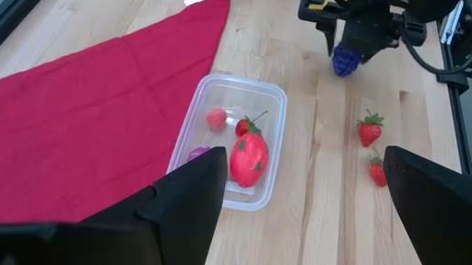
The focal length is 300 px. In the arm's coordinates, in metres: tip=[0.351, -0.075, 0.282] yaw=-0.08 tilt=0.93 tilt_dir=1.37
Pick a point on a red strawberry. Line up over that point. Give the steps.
Red strawberry: at (369, 125)
Going straight down, the gripper lands at: (250, 257)
Offset right in the image ≈ 0.161 m
Offset up in the image ≈ 0.173 m
Image right, in the arm's axes = (cos(yaw), sin(yaw)) = (cos(-0.08), sin(-0.08)) = (0.997, -0.080)
Image up, in the arm's axes = (-sin(yaw), cos(yaw)) = (0.080, 0.997)
Move = offset right · image right + offset up · image up = 0.161 · (0.997, -0.080) + 0.173 · (0.080, 0.997) = (0.174, 0.160) m
New position = tip + move = (0.351, -0.075) + (0.174, 0.160) = (0.525, 0.085) m
Distance to move = √(0.174² + 0.160²) = 0.236 m
Lined up before moving (within 0.02 m)? 0.236 ≥ 0.02, so no
